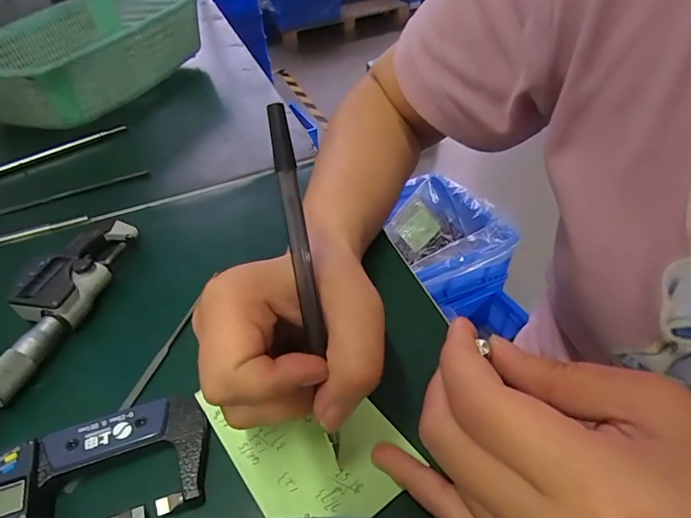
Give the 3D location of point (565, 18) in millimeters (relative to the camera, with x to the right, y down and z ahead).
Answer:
(90, -100, 197)

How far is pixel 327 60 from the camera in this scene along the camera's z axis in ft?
8.089

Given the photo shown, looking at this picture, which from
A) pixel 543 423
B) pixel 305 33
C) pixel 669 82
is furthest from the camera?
pixel 305 33

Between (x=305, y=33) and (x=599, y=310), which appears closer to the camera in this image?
(x=599, y=310)

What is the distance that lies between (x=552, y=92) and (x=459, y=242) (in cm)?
69.2

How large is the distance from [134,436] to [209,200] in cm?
20.2

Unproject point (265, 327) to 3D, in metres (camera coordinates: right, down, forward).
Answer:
(-0.031, 0.026, 0.166)

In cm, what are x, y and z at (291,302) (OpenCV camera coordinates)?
(-2.2, 1.8, 17.8)

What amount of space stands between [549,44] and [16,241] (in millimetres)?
364

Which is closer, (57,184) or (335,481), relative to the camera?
(335,481)

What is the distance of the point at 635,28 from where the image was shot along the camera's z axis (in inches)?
7.28

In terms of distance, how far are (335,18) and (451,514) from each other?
9.337 ft

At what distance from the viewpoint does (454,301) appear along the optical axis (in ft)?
3.082

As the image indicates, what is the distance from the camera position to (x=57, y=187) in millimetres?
428

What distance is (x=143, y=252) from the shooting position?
303 millimetres

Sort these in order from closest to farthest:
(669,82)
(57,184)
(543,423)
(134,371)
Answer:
1. (543,423)
2. (669,82)
3. (134,371)
4. (57,184)

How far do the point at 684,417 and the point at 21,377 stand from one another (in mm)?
282

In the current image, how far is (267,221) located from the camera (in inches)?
13.66

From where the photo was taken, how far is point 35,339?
0.229 metres

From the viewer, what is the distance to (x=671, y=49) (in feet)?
0.592

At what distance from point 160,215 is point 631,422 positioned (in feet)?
0.998

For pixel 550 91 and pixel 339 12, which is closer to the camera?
pixel 550 91

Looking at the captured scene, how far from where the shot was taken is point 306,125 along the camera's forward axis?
1.776m
